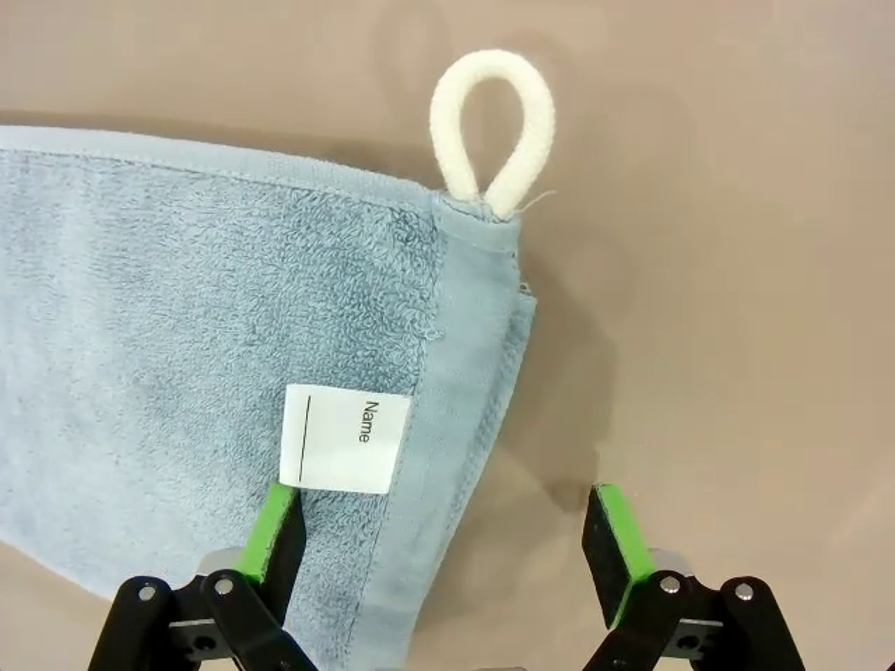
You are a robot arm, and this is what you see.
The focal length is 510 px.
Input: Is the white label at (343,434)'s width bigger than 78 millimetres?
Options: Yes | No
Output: No
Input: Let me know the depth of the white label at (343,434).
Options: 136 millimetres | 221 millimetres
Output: 136 millimetres
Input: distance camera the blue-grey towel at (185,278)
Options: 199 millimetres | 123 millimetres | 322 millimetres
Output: 123 millimetres
